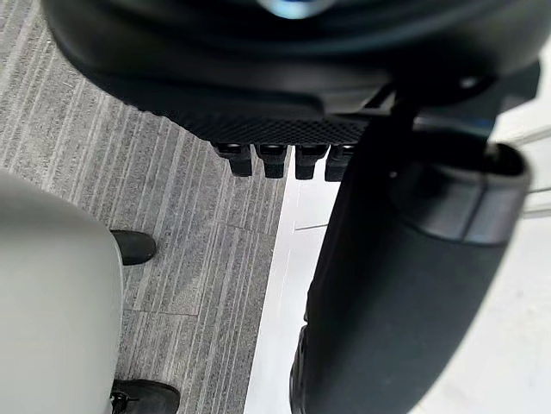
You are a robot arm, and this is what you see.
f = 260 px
(1) Out of point (521, 390) and point (44, 23), which one is the farther away?
Solution: point (44, 23)
(2) the camera and point (500, 193) more than 2.2 cm apart? Write 1 for yes and 0 for no.
Solution: 1
(3) Can you tell how far point (12, 167) is from the camera, in cm?
Solution: 45.3
(4) Seen from the camera, which is farther off, point (131, 147) or point (511, 316)?
Solution: point (131, 147)
(5) What's the camera depth reading for point (250, 239), in cm?
Solution: 63.2
